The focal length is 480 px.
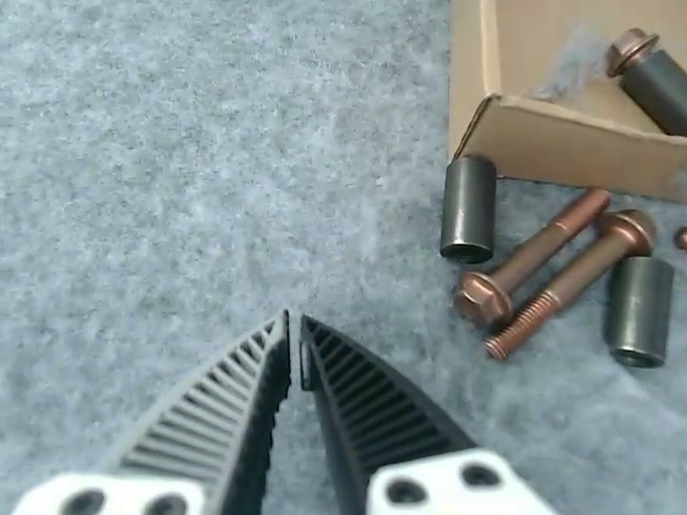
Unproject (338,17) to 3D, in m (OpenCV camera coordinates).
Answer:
(-0.002, -0.102, 0.203)

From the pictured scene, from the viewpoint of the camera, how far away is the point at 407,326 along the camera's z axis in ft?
0.525

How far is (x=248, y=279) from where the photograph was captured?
162mm

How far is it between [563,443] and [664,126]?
0.412 ft

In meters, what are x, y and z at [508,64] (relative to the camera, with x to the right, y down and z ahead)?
(0.067, -0.080, 0.198)

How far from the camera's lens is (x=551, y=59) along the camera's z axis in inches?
7.93

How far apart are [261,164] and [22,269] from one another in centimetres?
8.7

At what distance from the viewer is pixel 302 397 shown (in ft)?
0.480

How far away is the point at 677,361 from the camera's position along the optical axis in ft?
0.526

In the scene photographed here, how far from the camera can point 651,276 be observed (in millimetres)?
157

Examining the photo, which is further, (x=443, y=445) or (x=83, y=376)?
(x=83, y=376)

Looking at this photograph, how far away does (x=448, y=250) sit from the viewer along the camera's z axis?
162mm

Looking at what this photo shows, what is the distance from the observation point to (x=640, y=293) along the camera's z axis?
156mm

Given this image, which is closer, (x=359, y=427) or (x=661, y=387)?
(x=359, y=427)

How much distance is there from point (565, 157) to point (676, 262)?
0.057 m

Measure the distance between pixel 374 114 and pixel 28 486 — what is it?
16.5 cm

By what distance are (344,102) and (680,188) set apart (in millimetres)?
129

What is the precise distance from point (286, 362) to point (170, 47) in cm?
14.5

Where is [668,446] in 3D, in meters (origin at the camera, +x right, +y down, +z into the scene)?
(0.102, 0.059, 0.151)

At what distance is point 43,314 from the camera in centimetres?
15.6
